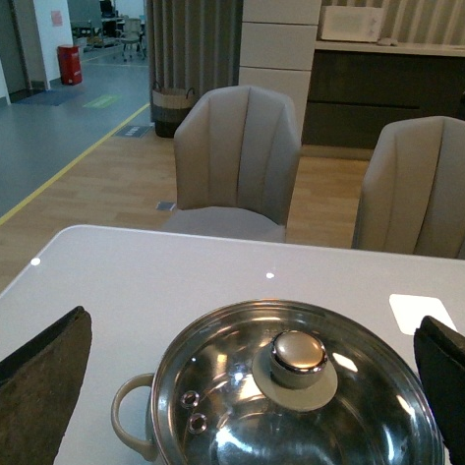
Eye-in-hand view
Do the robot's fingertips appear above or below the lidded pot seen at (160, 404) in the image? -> Above
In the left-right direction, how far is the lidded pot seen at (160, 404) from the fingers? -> Left 5.6 cm
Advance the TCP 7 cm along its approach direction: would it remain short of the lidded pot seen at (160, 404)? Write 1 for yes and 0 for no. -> 1
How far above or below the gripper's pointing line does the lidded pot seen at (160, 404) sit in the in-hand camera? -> Down 21.9 cm
